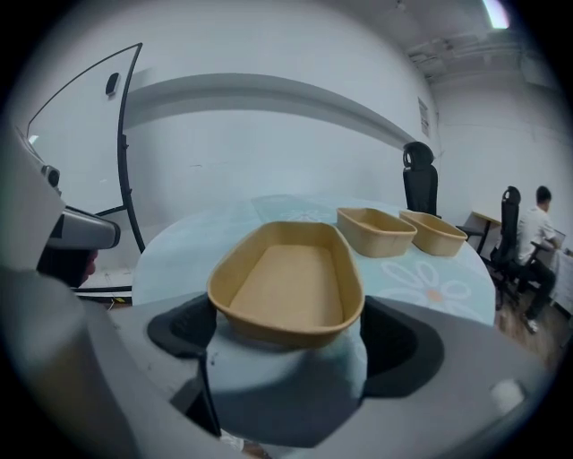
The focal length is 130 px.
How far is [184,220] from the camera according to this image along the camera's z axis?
0.422 m

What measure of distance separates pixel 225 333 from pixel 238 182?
86.1 cm

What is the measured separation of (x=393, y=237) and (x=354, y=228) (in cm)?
6.1

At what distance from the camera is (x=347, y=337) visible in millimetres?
86

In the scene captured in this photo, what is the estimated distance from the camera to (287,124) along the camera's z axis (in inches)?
31.51

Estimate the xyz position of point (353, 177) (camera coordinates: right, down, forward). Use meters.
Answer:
(0.611, -0.474, 1.137)

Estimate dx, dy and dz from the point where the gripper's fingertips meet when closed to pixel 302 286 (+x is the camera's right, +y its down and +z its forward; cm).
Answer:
(2.1, 0.1, 1.2)

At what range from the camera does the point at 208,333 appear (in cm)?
6.1

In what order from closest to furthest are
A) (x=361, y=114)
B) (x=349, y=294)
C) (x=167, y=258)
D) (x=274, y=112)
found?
(x=349, y=294) → (x=167, y=258) → (x=274, y=112) → (x=361, y=114)

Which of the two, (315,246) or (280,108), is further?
(280,108)

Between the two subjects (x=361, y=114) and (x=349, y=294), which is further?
(x=361, y=114)

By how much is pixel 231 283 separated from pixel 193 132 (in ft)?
3.144

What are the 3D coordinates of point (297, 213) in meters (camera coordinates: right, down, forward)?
(0.036, -0.049, 0.458)

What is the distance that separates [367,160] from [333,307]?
4.859ft

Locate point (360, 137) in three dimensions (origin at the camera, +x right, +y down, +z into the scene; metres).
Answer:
(0.681, -0.844, 1.032)

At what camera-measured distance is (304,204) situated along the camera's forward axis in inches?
23.88

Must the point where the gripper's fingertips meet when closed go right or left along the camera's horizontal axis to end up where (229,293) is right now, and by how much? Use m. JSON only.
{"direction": "left", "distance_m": 0.041}

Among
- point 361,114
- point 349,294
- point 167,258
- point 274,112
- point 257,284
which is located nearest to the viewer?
point 349,294

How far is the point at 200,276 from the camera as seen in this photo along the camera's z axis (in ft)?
0.520

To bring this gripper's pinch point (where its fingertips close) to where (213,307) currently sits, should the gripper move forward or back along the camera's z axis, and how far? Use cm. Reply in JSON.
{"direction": "back", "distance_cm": 3.6}

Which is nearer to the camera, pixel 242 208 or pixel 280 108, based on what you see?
pixel 242 208

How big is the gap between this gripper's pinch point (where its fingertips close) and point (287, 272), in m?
0.028

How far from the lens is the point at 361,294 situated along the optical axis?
0.235ft

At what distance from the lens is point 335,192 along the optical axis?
111.3cm

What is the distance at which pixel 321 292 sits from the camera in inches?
4.44

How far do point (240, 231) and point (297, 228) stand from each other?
19.8cm

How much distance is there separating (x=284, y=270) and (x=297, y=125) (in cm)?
104.1
